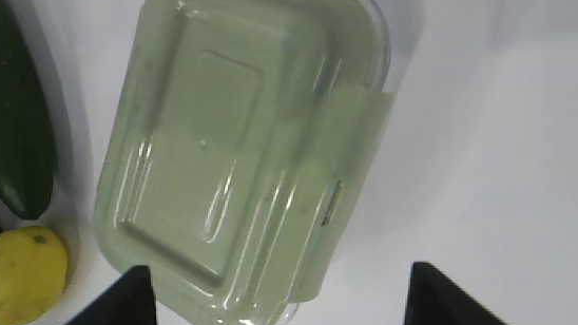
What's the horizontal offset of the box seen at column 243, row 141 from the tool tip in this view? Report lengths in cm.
Left 1.1 cm.
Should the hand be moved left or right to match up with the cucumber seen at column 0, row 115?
Left.
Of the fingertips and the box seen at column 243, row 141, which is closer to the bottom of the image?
The fingertips.
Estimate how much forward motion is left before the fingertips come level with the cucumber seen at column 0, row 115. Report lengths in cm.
18.3 cm.
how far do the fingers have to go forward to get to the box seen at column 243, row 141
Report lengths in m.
0.075 m.
